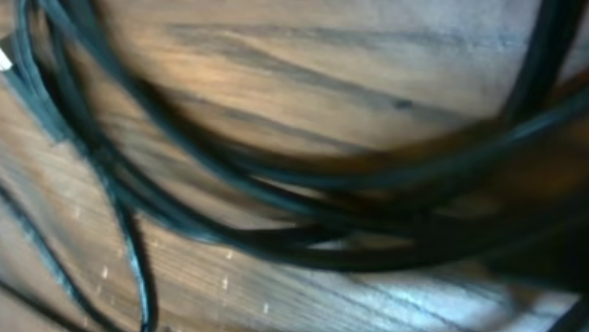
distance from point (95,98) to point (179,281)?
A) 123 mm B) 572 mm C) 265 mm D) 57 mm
D
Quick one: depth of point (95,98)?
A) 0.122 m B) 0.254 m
A
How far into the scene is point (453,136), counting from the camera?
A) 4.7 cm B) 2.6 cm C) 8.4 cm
C
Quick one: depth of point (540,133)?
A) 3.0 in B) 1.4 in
A
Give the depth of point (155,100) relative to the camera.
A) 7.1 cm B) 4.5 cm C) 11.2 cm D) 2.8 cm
C
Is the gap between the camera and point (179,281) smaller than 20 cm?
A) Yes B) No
A
